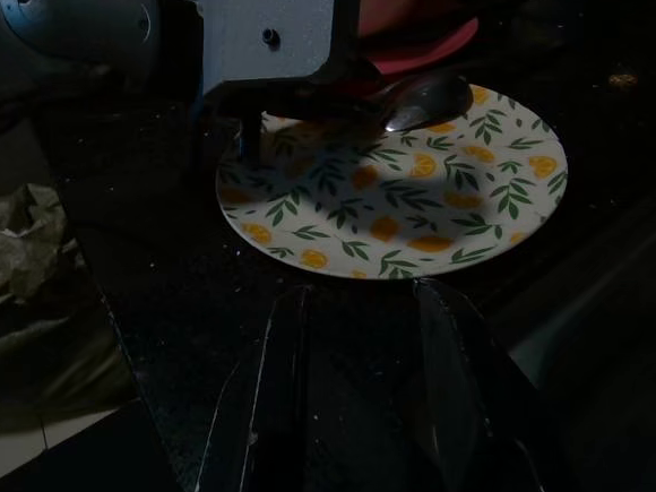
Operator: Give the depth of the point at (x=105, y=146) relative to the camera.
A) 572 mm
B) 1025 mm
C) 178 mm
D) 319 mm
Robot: D
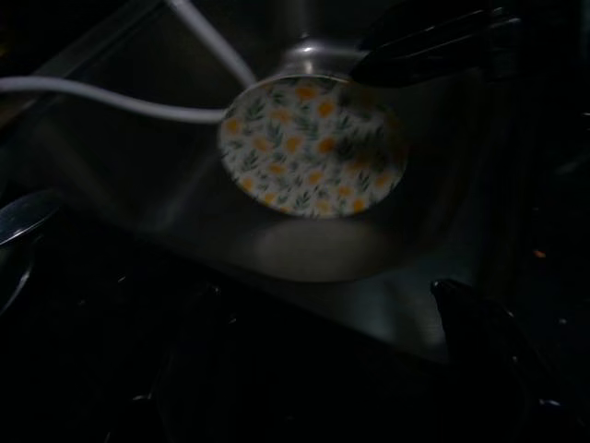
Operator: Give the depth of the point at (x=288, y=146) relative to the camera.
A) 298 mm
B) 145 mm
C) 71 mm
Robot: A
